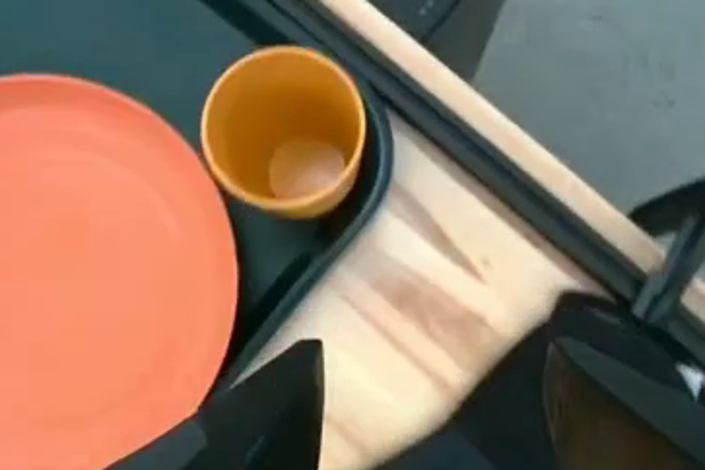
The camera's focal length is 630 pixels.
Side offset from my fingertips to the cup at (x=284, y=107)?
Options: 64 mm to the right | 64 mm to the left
64 mm to the left
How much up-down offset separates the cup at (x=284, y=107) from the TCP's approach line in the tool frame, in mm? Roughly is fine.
10 mm up
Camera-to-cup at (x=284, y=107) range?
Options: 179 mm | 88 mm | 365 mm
365 mm
